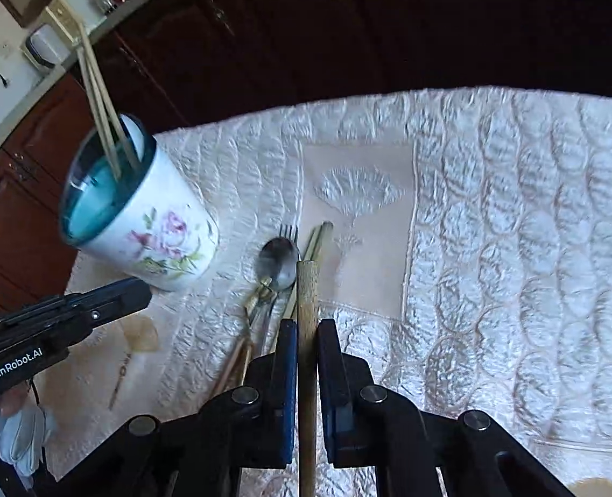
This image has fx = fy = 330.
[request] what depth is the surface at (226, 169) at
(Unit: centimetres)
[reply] 32.6 cm
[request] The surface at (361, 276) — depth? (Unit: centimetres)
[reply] 23.2 cm
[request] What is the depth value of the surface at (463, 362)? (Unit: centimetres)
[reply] 17.3 cm
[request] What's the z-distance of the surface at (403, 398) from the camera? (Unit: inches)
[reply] 3.0 in
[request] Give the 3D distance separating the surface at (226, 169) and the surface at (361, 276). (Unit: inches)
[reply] 7.2 in
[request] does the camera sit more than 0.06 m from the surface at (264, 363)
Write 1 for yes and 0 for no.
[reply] 1
